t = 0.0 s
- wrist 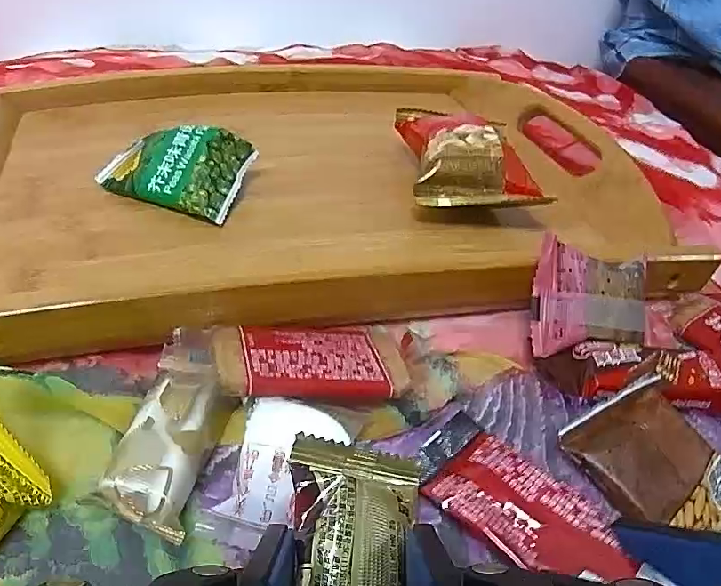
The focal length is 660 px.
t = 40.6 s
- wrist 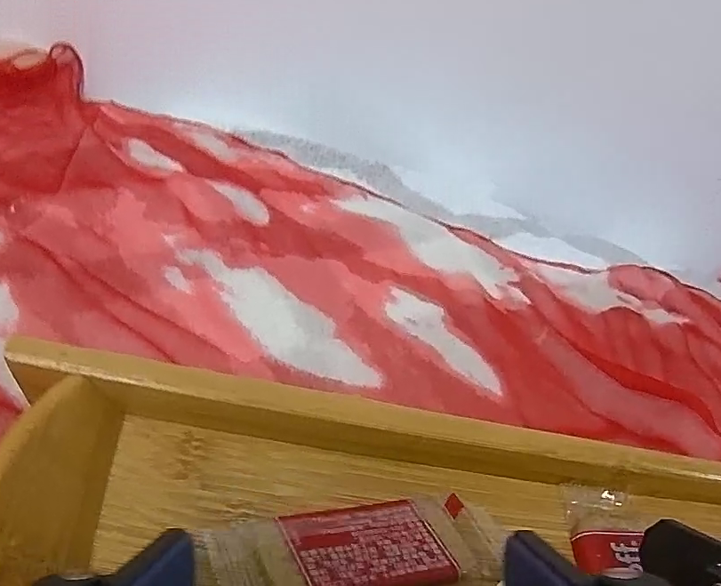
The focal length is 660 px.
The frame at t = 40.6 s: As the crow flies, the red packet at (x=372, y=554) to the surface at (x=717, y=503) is 169 millimeters.
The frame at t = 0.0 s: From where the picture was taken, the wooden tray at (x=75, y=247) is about 258 millimeters away.
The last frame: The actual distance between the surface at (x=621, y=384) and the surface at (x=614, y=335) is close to 46 millimeters.
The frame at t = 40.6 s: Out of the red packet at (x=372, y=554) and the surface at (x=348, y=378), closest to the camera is the red packet at (x=372, y=554).
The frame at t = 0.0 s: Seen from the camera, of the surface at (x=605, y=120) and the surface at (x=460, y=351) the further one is the surface at (x=605, y=120).
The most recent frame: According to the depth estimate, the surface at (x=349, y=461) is 215 millimeters from the camera.
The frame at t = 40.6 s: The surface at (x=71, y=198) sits 309 millimeters from the camera.
